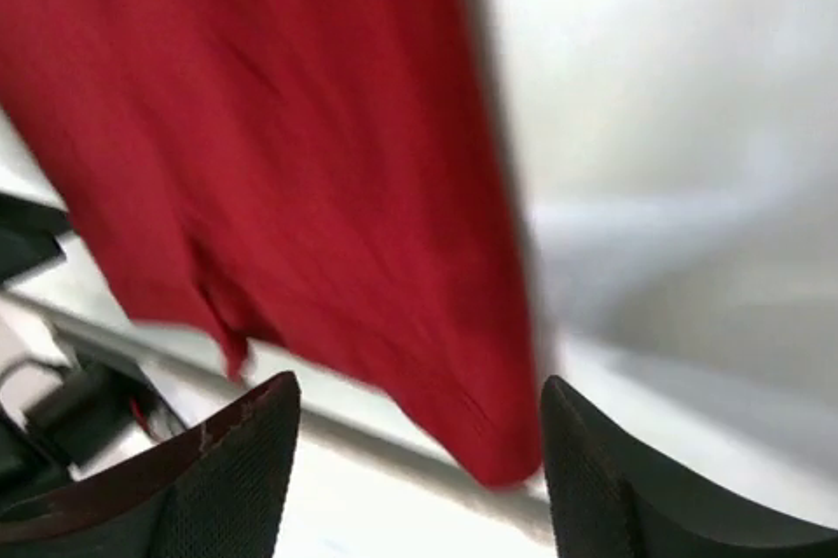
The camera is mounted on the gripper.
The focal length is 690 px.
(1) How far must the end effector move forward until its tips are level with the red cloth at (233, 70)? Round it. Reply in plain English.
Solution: In the gripper's forward direction, the gap from the tips to the red cloth at (233, 70) measures 7 cm.
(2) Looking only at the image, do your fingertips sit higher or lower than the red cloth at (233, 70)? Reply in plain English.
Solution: In the image, the fingertips appear lower than the red cloth at (233, 70).
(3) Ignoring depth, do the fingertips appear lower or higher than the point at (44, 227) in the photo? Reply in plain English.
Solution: In the photo, the fingertips appear lower than the point at (44, 227).
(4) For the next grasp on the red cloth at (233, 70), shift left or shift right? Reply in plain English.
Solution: The lateral correction needed for the red cloth at (233, 70) is to the left.
